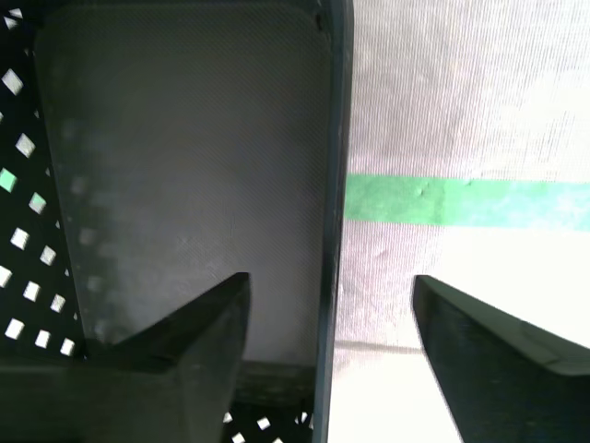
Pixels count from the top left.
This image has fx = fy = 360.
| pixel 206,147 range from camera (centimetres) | 14 |
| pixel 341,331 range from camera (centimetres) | 16 |
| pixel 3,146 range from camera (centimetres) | 13 |
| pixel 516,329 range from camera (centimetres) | 7 |
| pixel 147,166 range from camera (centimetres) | 15 |
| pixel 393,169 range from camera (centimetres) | 14 |
